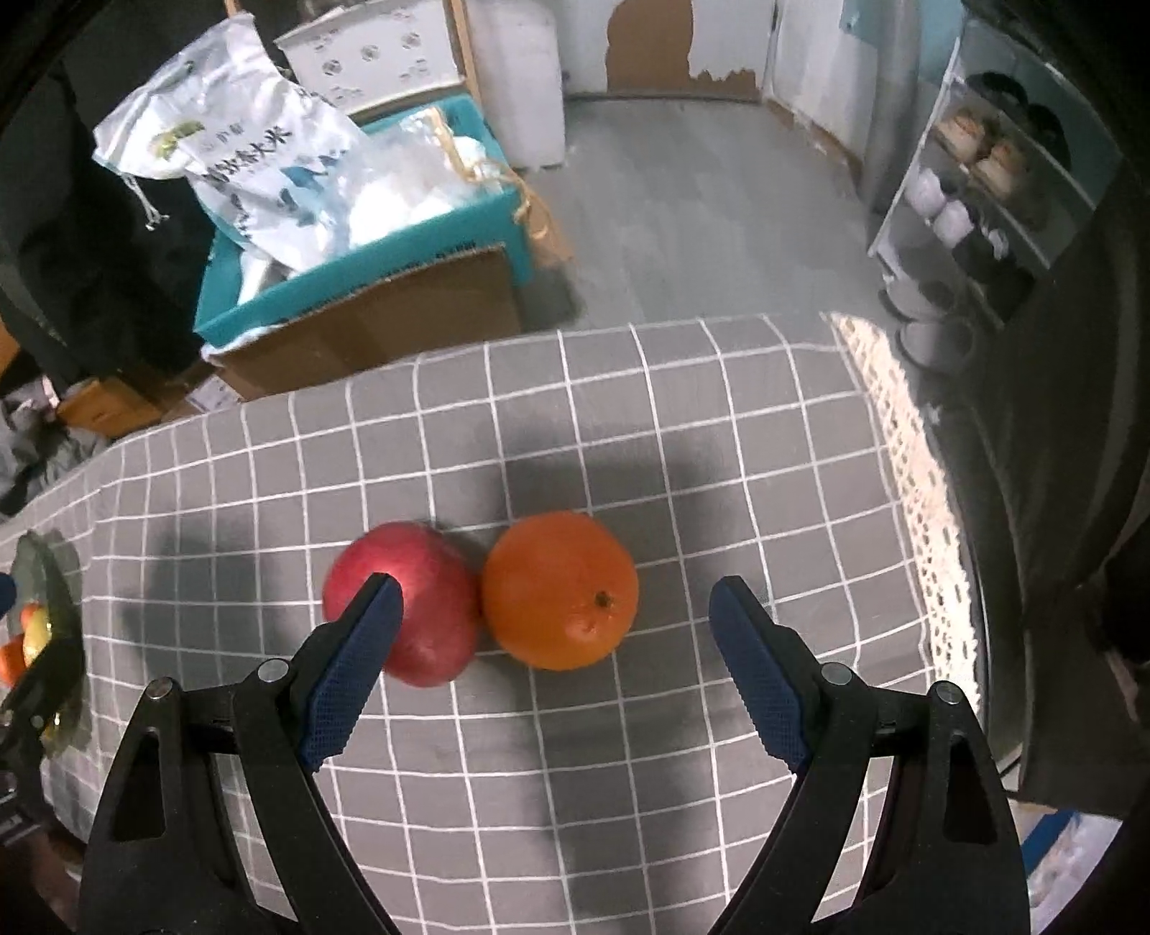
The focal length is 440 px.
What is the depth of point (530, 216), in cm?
37.0
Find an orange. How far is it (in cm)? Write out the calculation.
Position in the image: (560, 582)
Edge pixels: (482, 602), (638, 579)
Size in the image = sqrt((638 - 482)^2 + (602 - 579)^2) = 158 px
Actual size: about 6.2 cm
Depth = focal length * actual size / size in the image = 440 * 6.2 / 158 = 17.3 cm
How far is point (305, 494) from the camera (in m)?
0.231
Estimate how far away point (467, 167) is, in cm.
30.2
